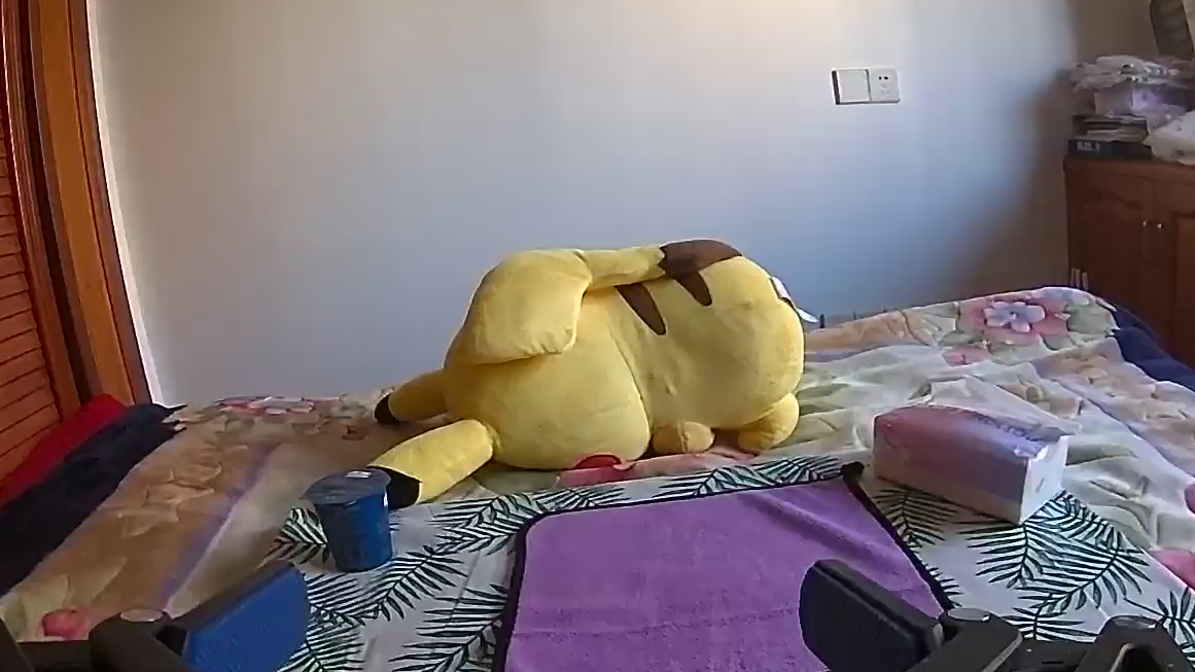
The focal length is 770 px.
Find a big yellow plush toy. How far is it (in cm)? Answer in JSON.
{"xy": [623, 352], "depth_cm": 76.3}
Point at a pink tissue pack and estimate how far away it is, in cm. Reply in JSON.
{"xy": [989, 464], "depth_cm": 51.1}
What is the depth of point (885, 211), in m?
1.688
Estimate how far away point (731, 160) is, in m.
1.671
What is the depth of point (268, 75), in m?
1.616
